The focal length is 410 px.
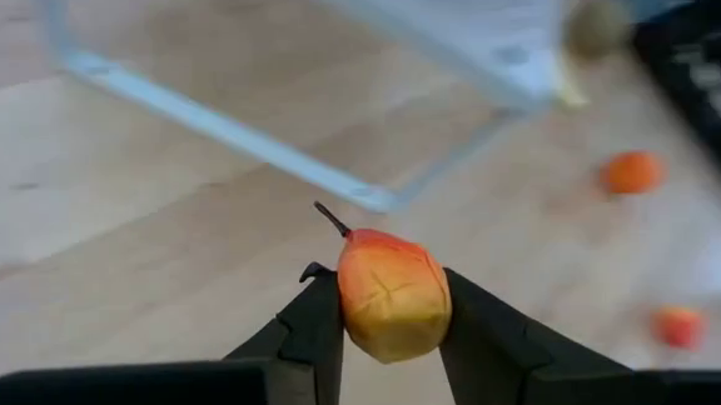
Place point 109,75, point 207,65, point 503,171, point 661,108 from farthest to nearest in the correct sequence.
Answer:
point 661,108
point 503,171
point 207,65
point 109,75

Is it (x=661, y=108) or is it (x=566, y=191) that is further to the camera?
(x=661, y=108)

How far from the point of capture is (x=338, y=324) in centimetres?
8.2

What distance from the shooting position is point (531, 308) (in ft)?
0.983

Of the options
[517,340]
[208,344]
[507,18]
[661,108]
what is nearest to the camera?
[517,340]

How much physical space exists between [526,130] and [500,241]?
12.2 cm

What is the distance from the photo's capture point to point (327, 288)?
9.2 cm

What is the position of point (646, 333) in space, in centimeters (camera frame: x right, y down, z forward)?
(24.1, 11.0, 34.0)

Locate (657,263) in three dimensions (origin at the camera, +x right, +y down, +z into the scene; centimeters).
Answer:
(28.0, 5.7, 38.2)

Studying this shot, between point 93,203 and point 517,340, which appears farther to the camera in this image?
point 93,203

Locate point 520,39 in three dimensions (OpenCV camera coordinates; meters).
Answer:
(0.066, -0.068, 0.171)

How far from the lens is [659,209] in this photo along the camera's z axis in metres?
0.414

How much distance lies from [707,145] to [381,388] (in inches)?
20.56

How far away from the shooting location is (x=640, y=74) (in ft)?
1.663

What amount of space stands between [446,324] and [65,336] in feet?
0.600

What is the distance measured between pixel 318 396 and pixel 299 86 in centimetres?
25.3

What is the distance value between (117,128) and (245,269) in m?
0.107

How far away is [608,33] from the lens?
44.4 cm

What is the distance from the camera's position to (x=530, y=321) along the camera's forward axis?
0.074m

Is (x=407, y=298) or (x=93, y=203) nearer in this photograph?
(x=407, y=298)

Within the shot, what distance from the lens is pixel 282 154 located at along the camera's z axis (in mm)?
259

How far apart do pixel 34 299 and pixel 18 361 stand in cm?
2.7

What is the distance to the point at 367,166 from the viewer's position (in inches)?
11.24
